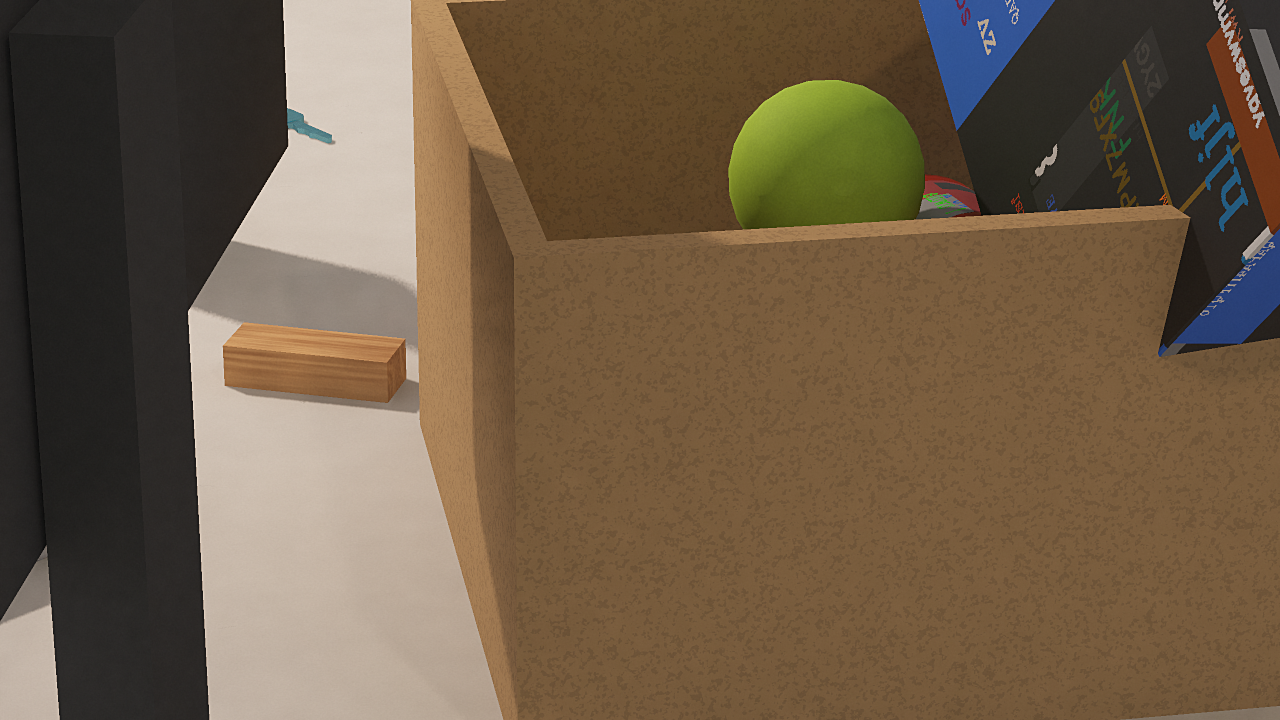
(1) Calculate the distance from the block seen at (315, 362) to the spot at pixel (638, 75).
Solution: approximately 17.8 cm
(2) Taking depth into account, what's the distance between the spot at pixel (1131, 419) and the spot at pixel (1007, 637)?
Solution: approximately 8.0 cm
(3) What depth does the camera see the block seen at (315, 362) at?
Solution: approximately 122.9 cm
(4) Checking: how far is the spot at pixel (1007, 637) from my camera right now?
Solution: approximately 98.9 cm
(5) What depth does the camera see the spot at pixel (749, 318) at?
Solution: approximately 93.0 cm
(6) Which has the lower depth value, the spot at pixel (1131, 419) or the spot at pixel (638, 75)?
Solution: the spot at pixel (1131, 419)
